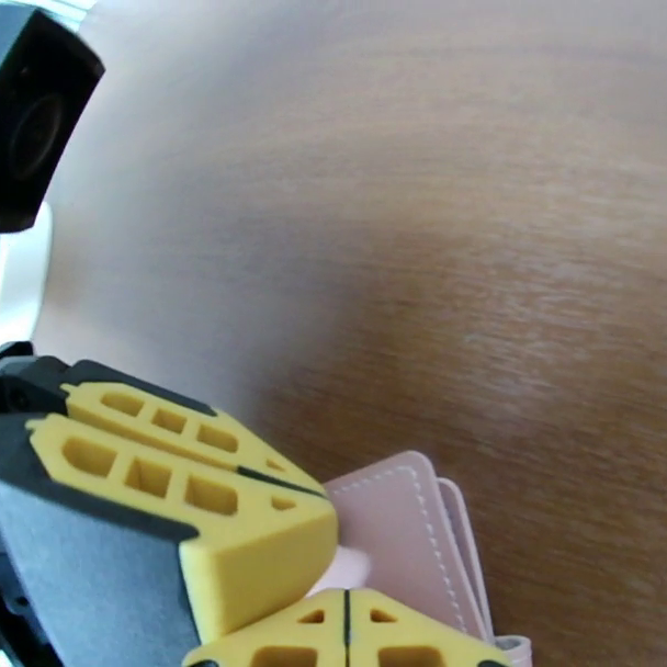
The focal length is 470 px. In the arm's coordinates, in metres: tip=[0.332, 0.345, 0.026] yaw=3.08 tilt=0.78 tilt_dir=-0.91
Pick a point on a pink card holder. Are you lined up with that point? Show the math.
Pink card holder: pixel (404, 522)
Where the gripper would land if lowered vertically: (401, 576)
Error right in the picture ≈ 0.000 m
Error up in the picture ≈ 0.014 m
Picture right, in the arm's axes = (cos(yaw), sin(yaw)) = (cos(3.08), sin(3.08)) = (-0.998, 0.062)
Picture up, in the arm's axes = (-sin(yaw), cos(yaw)) = (-0.062, -0.998)
Move = error right × picture right + error up × picture up = 0.000 × (-0.998, 0.062) + 0.014 × (-0.062, -0.998) = (-0.001, -0.014) m
New position = tip + move = (0.332, 0.345) + (-0.001, -0.014) = (0.331, 0.331) m
Length of the move = √((-0.001)² + (-0.014)²) = 0.014 m
Lined up (within 0.02 m)? 0.014 < 0.02, so yes
